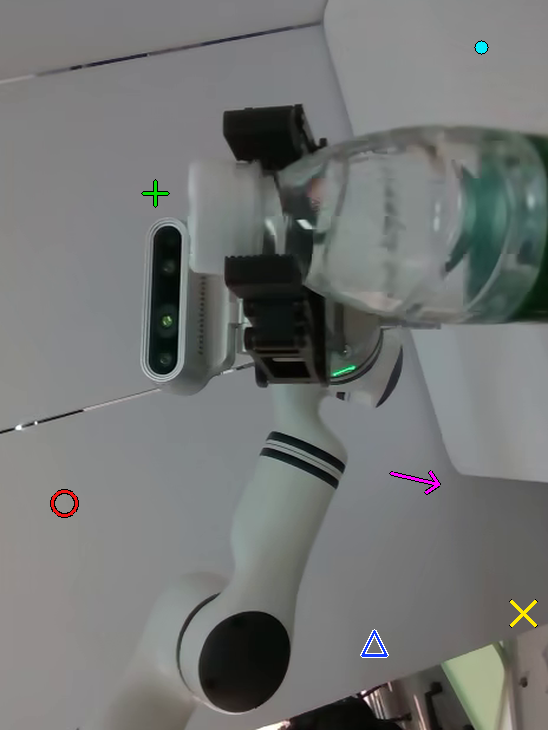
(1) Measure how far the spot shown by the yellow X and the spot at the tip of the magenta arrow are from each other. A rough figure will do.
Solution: 187 mm
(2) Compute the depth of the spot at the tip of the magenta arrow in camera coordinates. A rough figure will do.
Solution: 890 mm
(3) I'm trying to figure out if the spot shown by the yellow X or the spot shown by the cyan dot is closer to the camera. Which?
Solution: the spot shown by the cyan dot
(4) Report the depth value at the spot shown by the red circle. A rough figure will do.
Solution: 818 mm
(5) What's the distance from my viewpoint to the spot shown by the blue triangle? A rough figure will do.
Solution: 855 mm
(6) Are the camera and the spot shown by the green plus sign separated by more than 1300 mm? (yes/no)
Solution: no
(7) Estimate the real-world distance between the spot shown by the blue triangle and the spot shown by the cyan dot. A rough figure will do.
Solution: 647 mm
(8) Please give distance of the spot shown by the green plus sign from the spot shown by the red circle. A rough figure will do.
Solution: 382 mm
